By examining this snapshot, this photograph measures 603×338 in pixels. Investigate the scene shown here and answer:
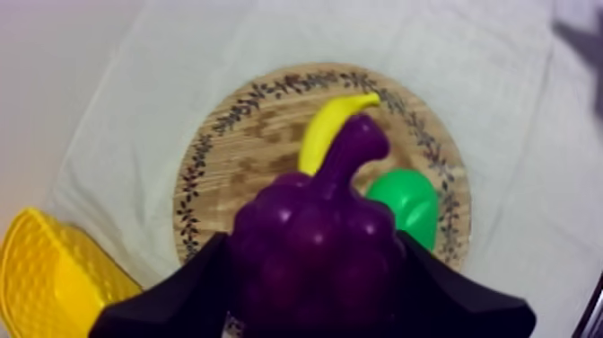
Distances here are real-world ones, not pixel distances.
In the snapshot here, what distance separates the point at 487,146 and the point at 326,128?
7.00 inches

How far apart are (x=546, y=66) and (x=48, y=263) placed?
29.18 inches

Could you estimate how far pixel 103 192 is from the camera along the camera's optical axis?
434 millimetres

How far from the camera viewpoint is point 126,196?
42.3cm

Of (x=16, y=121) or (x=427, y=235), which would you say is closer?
(x=427, y=235)

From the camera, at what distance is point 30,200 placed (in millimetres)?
439

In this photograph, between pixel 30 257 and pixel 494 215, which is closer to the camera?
pixel 494 215

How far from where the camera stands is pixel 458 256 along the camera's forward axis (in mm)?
318

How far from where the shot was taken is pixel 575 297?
0.282 metres

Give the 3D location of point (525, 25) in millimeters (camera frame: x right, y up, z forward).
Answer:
(285, 186, 345)

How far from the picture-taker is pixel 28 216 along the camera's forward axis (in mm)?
340

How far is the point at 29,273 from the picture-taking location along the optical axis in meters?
0.380

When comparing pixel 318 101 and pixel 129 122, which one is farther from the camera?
pixel 129 122

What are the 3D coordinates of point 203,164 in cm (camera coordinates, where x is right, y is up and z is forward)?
(-11.4, 0.8, 39.5)

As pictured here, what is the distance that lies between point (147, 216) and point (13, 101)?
261mm

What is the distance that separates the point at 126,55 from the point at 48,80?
0.131 m

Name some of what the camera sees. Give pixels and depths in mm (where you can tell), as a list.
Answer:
- grapes [315,244]
- board [242,144]: 392 mm

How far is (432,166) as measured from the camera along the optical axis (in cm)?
33.8
